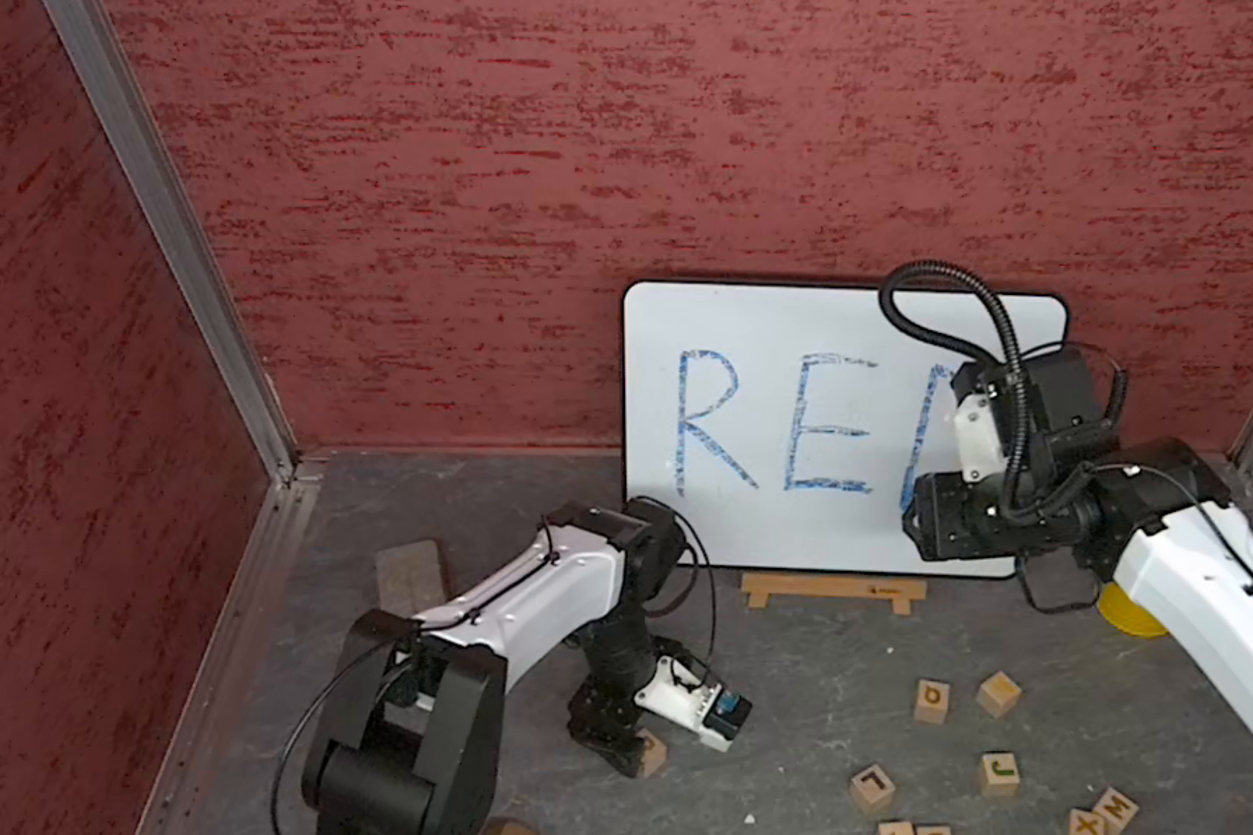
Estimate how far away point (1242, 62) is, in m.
0.90
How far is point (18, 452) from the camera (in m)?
0.81
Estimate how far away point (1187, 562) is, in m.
0.54
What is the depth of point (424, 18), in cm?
86.7
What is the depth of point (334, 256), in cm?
105.2
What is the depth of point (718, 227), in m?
1.02
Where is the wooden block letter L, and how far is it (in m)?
(870, 789), 0.928 m
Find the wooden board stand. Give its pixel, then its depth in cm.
(902, 593), 105.4 cm
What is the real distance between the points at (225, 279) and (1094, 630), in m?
1.00
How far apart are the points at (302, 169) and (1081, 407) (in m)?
0.77
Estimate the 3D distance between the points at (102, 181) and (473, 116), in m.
0.34
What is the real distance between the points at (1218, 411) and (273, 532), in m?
1.14
